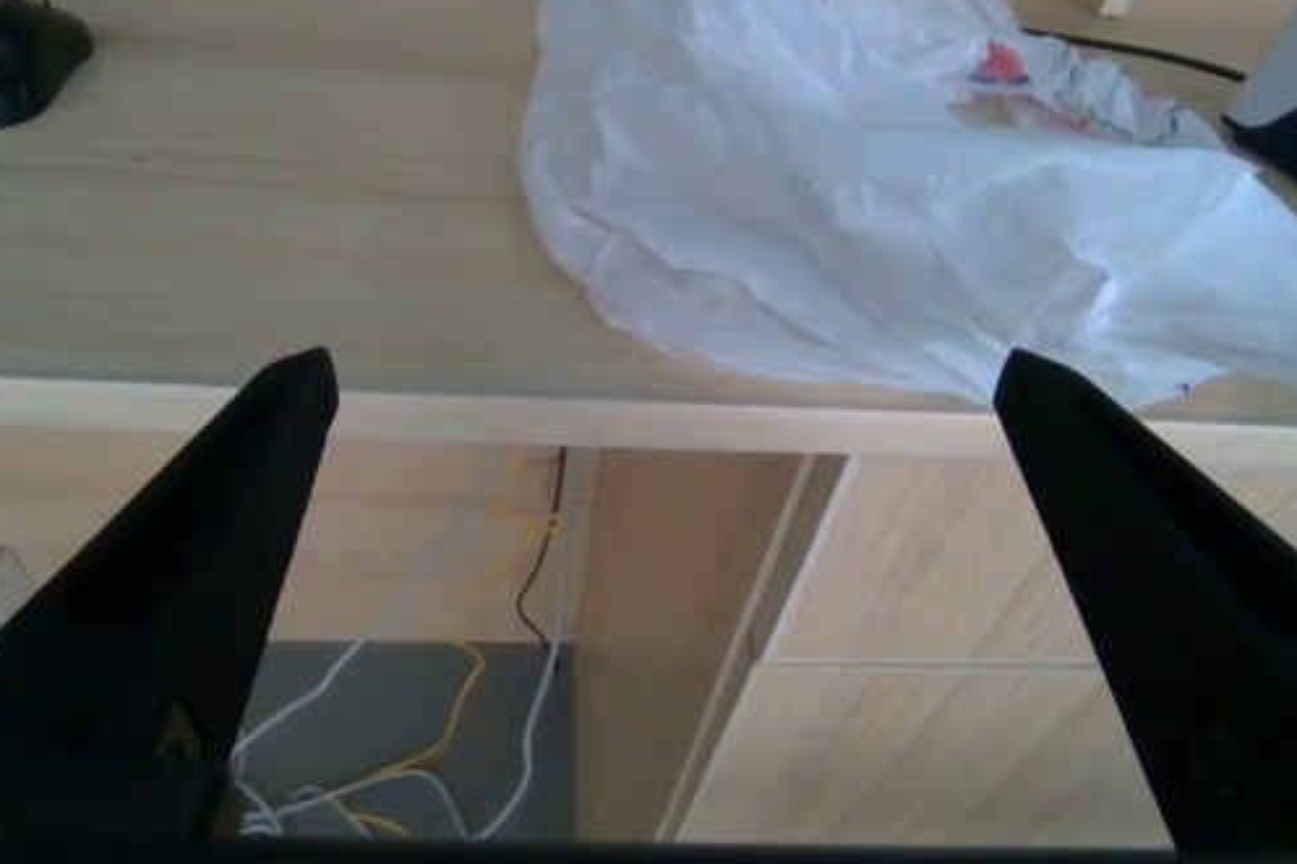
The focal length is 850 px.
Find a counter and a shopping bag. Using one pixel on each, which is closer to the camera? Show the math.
Counter: at (246, 212), depth ≈ 32.7 cm
Shopping bag: at (872, 160), depth ≈ 21.4 cm
Depths: 21.4 < 32.7
Answer: shopping bag
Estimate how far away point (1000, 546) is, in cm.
34.2
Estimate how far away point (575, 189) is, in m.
0.316
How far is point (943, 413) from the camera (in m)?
0.281
